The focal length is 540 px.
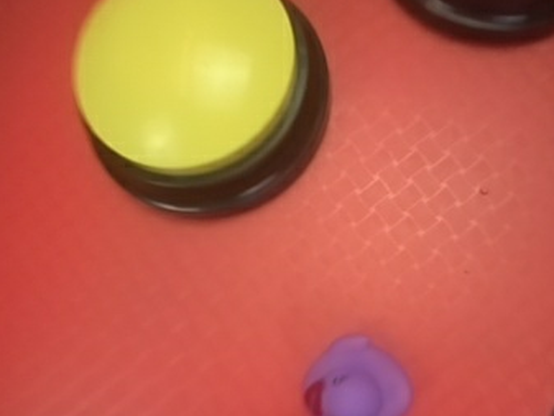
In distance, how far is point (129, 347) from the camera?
0.191m

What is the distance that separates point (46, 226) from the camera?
207mm

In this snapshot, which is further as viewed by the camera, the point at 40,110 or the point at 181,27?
the point at 40,110

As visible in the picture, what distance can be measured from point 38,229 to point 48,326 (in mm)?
36

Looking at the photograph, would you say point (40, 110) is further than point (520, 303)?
Yes

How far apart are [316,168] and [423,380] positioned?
82 millimetres

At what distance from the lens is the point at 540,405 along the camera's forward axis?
163 millimetres

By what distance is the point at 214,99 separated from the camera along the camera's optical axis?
6.56 inches

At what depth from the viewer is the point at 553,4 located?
0.178m

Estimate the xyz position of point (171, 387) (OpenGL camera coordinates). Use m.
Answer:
(-0.037, -0.061, -0.186)

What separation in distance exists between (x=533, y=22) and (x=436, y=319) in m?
0.107

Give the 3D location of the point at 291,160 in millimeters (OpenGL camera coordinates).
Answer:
(5, 16, -182)

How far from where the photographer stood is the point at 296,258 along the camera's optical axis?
0.617 ft

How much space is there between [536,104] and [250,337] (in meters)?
0.130

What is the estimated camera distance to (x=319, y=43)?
0.189 metres

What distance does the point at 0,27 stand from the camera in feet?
0.752

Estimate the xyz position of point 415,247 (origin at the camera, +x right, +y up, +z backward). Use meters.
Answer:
(0.047, -0.013, -0.182)

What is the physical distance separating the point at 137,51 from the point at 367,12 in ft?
0.278

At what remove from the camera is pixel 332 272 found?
185 millimetres
